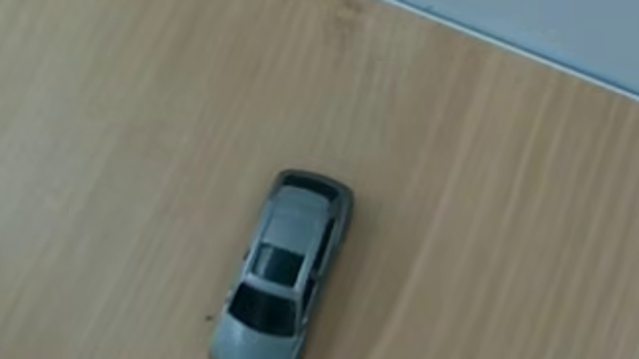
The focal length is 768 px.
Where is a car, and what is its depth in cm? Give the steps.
Position in the image: (279, 308)
Edge pixels: (242, 267), (318, 295)
Apparent size = √((318 - 242)² + (295 - 267)²) = 81 px
Actual size ≈ 2.3 cm
Distance from the camera = focal length × actual size / apparent size = 768 × 2.3 / 81 = 21.8 cm
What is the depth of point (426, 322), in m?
0.234
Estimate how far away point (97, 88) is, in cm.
25.8
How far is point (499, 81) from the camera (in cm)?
25.0
